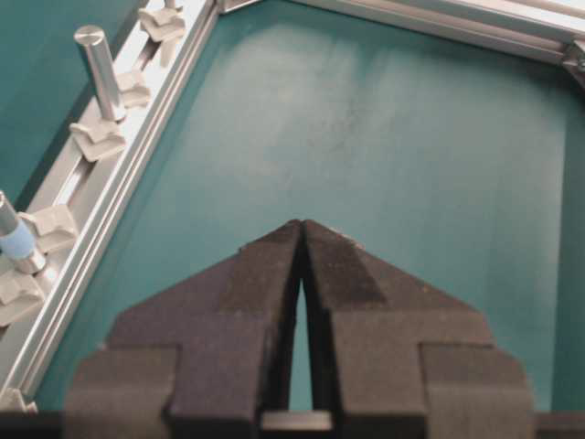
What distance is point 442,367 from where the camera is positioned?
0.071 metres

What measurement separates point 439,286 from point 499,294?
3.0 cm

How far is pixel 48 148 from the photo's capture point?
1.005 feet

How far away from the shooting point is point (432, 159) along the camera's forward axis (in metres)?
0.317

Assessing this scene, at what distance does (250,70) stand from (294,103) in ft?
0.113

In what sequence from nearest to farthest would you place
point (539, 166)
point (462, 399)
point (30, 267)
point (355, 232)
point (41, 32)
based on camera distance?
point (462, 399)
point (30, 267)
point (355, 232)
point (539, 166)
point (41, 32)

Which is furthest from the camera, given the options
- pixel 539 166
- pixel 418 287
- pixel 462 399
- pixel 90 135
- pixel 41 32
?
pixel 41 32

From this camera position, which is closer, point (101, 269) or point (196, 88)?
point (101, 269)

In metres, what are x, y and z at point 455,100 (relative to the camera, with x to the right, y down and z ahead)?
(0.101, -0.067, 0.339)

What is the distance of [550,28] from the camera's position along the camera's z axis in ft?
1.119

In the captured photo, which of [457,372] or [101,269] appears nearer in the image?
[457,372]

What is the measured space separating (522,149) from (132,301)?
0.225 metres

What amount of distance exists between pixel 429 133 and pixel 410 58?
2.25 inches

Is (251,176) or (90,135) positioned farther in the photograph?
(251,176)

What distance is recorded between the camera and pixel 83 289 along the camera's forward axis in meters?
0.265

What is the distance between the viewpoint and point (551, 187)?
1.027 ft

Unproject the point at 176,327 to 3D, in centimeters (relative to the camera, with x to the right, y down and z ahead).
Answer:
(-1.4, 1.5, 7.9)

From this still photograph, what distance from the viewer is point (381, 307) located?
8.3 cm

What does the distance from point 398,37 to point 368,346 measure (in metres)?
0.319

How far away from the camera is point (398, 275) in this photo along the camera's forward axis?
0.099 meters

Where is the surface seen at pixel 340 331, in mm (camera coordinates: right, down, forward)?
(8, 15, 77)

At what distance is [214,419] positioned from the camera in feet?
0.213

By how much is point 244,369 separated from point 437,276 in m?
0.227
